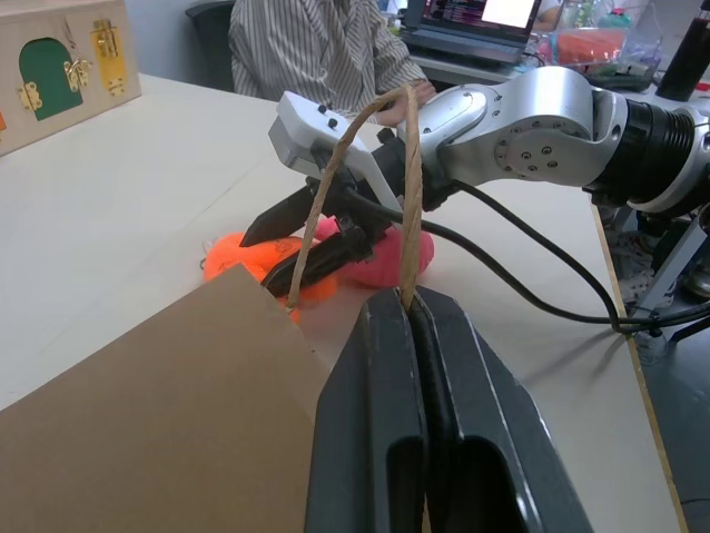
For this image, is the camera closer to the point at (363,63) or not, when compared with the open laptop @ (471,21)?
a. No
b. Yes
b
Work out how far the point at (621,341) is from the open laptop @ (471,21).
a. 319.0 cm
b. 114.2 cm
c. 190.8 cm
d. 68.3 cm
b
what is distance of the point at (621,341) to the camera
a. 20.6 cm
b. 35.8 cm
b
Along the viewing direction, how far away is the point at (95,77)?
a. 16.5 cm
b. 8.3 cm
c. 32.6 cm
d. 64.7 cm
d
What's the distance from my viewpoint to the point at (597,150)?
a. 95.7 cm
b. 25.8 cm
c. 49.7 cm
d. 184.4 cm
b
What's the distance to the point at (385,22) from the camera position?
a. 188.8 cm
b. 108.2 cm
c. 329.3 cm
b
How far is the point at (597,150) from the point at (584,322)?
a. 11.0 cm
b. 16.6 cm
b
The point at (584,322) — depth?
a. 23.0 cm
b. 36.8 cm
c. 14.4 cm
d. 9.0 cm
b
